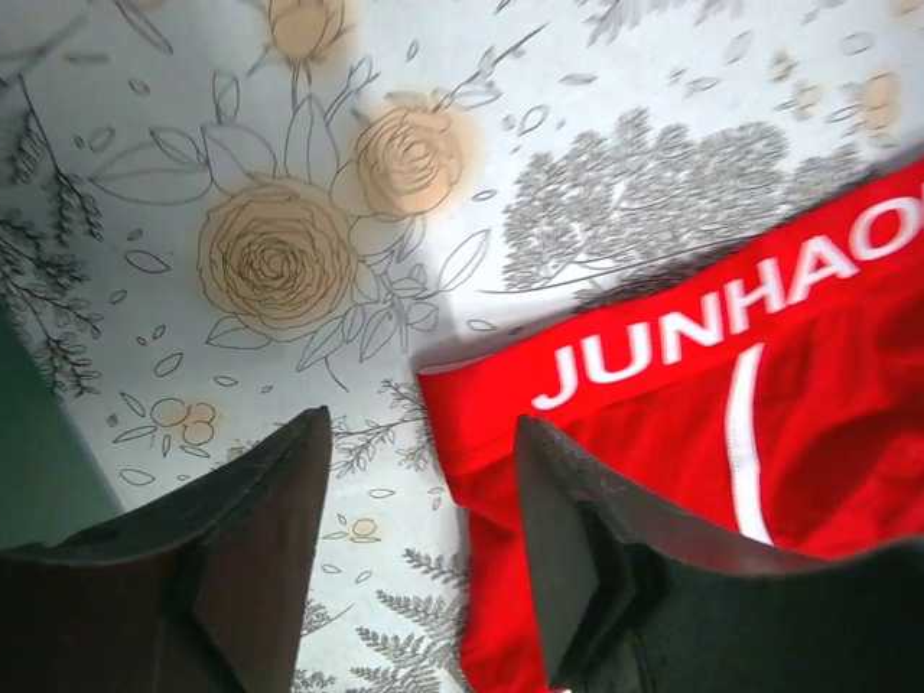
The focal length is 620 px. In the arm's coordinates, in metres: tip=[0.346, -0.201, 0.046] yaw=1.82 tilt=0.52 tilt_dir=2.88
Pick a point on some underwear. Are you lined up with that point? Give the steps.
Underwear: pixel (826, 376)
Going straight down, the gripper lands at: (391, 372)
Error right in the image: about 0.152 m
Error up in the image: about -0.017 m
Image right, in the arm's axes = (cos(yaw), sin(yaw)) = (cos(1.82), sin(1.82)) = (-0.247, 0.969)
Image up, in the arm's axes = (-sin(yaw), cos(yaw)) = (-0.969, -0.247)
Move = error right * image right + error up * image up = 0.152 * (-0.247, 0.969) + (-0.017) * (-0.969, -0.247) = (-0.021, 0.151) m
Target = tip + move = (0.346, -0.201) + (-0.021, 0.151) = (0.325, -0.050) m
Length of the move = sqrt((-0.021)^2 + 0.151^2) = 0.152 m
Lined up (within 0.02 m)? 0.152 >= 0.02, so no
